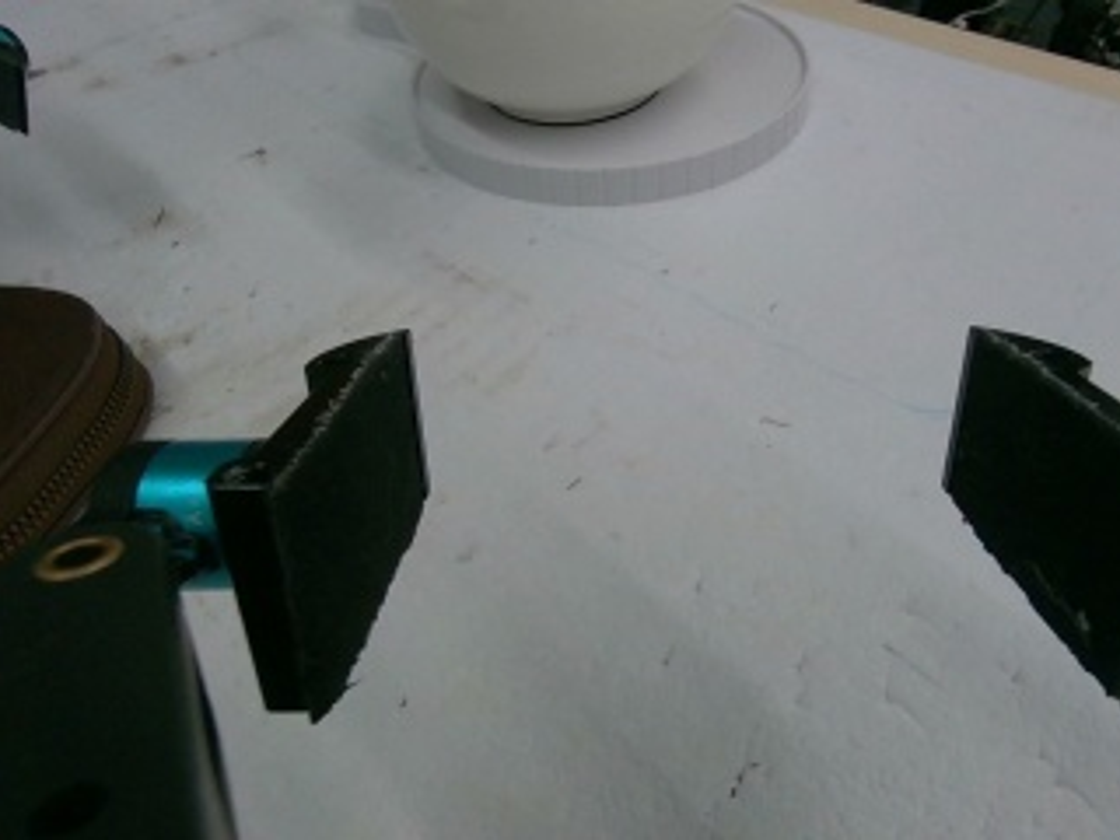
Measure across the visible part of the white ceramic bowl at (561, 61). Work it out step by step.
True size ≈ 9.5 cm
Edge pixels: (428, 61), (698, 61)
Size in the image = 698 - 428 = 270 px
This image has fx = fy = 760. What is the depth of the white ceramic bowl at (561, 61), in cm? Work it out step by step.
Distance = focal length * true size / size in the image = 760 * 9.5 / 270 = 26.7 cm
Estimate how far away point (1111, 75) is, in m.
0.349
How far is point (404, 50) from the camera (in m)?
0.370
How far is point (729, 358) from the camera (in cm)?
21.9
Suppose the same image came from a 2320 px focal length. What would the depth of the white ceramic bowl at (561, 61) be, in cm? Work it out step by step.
Distance = focal length * true size / size in the image = 2320 * 9.5 / 270 = 81.6 cm
